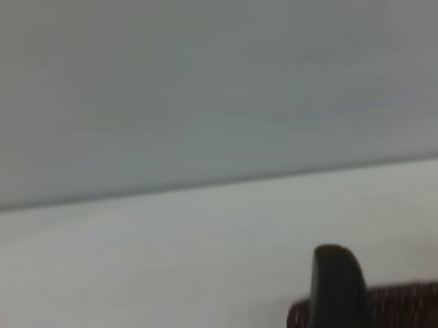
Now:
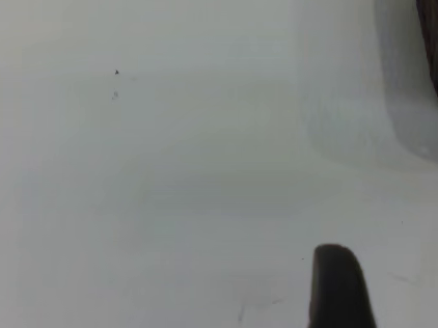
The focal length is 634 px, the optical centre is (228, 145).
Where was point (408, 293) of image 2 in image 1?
out of view
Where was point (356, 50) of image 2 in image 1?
out of view
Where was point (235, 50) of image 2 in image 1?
out of view
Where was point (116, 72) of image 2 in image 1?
out of view
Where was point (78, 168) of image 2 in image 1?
out of view
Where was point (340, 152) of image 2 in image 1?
out of view
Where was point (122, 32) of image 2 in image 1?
out of view
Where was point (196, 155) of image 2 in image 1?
out of view
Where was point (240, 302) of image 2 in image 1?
out of view
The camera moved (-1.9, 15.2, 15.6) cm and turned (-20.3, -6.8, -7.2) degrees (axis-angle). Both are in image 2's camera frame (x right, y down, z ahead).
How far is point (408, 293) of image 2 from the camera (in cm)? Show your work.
Same point in image 1: out of view, so can't triangulate
Depth ≈ 42.5 cm
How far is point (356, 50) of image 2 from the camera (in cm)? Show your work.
Same point in image 1: out of view, so can't triangulate
Depth ≈ 51.7 cm
